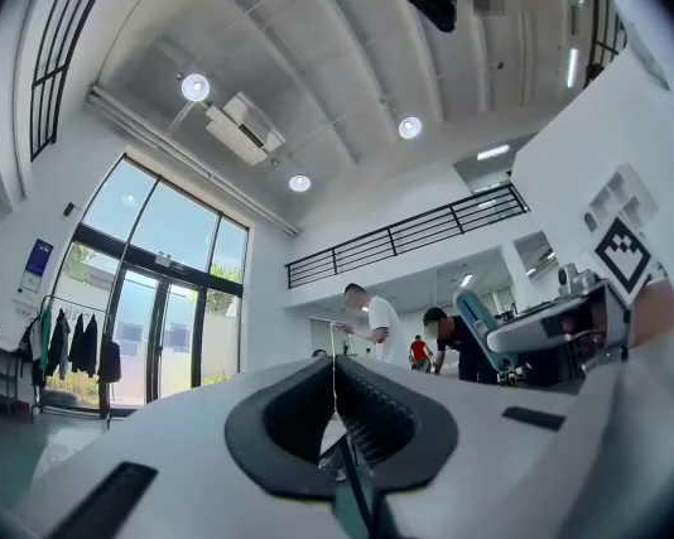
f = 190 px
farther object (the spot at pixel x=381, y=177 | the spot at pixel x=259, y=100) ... spot at pixel x=381, y=177
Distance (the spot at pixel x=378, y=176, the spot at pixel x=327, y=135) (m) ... 1.63
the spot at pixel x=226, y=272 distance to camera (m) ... 3.80
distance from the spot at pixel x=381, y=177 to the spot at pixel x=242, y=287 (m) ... 4.32
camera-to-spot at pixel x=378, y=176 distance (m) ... 4.59
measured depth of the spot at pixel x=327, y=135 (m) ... 4.05
